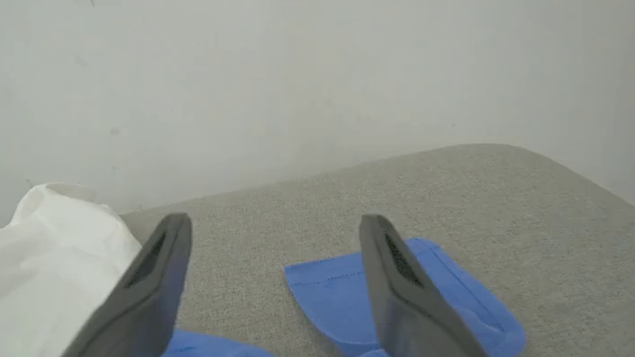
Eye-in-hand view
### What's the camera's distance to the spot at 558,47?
23.6in.

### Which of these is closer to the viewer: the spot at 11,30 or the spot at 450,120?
The spot at 11,30.

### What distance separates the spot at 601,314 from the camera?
10.5in.

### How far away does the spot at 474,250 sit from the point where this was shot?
12.7in.

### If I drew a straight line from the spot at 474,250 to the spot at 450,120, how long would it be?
13.1in.

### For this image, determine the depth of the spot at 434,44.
22.1in.

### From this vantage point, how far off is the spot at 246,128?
22.1in.

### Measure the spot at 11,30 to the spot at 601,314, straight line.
22.7in.

